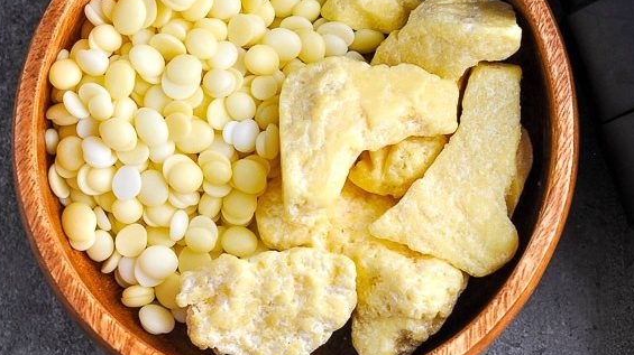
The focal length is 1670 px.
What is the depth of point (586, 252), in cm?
44.6
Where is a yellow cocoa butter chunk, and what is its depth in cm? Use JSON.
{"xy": [468, 181], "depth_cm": 40.4}
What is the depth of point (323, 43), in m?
0.422
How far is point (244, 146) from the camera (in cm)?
41.7
